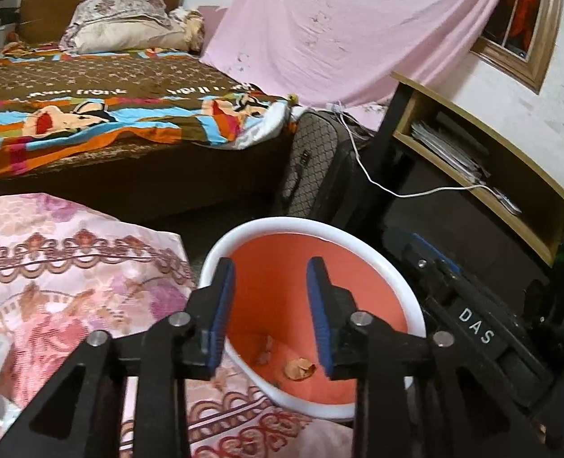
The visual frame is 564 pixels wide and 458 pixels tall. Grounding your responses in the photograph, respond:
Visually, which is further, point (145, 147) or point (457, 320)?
point (145, 147)

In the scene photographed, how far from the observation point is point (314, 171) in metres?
0.81

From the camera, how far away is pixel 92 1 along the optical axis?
3.528ft

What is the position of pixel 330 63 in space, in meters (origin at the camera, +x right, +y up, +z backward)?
(0.218, 0.709, -1.026)

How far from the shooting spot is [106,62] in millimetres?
1021

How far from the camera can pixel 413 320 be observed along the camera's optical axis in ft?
1.04

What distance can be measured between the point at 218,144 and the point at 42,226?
520mm

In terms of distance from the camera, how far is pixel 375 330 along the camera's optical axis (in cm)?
7.9

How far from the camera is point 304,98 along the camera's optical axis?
1158 mm

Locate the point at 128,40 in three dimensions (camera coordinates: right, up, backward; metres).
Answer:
(-0.986, 1.186, -1.260)

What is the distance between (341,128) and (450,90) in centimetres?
45.1

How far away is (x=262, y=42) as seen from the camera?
4.019 ft

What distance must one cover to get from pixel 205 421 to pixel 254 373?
81mm

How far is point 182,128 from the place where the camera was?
605mm

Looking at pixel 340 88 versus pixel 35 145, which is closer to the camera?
pixel 35 145

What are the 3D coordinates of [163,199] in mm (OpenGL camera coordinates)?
(-299, 71, -652)

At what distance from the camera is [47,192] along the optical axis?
0.41m

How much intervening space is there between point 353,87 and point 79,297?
1.10 meters

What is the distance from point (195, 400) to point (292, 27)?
4.771 ft

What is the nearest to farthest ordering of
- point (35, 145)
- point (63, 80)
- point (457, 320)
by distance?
point (457, 320) → point (35, 145) → point (63, 80)

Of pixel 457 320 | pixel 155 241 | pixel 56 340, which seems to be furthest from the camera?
pixel 155 241

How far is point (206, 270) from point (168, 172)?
428 mm

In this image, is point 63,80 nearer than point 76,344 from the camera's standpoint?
No
